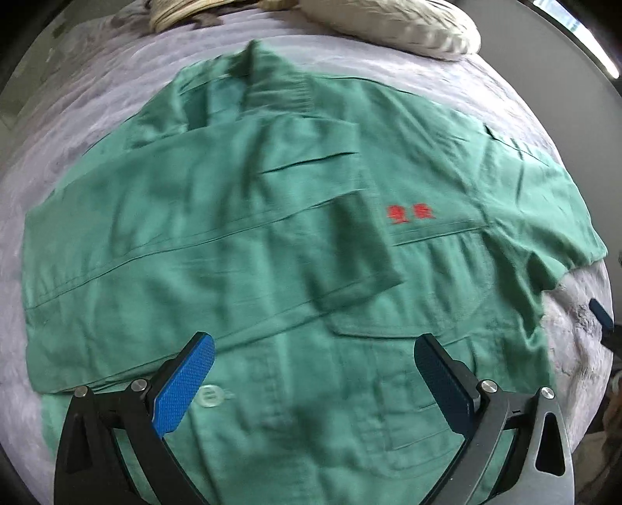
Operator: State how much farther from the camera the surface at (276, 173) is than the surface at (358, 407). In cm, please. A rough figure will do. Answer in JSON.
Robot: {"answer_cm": 2}
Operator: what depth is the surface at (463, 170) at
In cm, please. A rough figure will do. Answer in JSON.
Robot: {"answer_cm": 18}
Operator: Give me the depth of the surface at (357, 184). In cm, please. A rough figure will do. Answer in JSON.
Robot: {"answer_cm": 15}
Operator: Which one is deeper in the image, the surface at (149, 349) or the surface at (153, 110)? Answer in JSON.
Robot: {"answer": "surface at (153, 110)"}
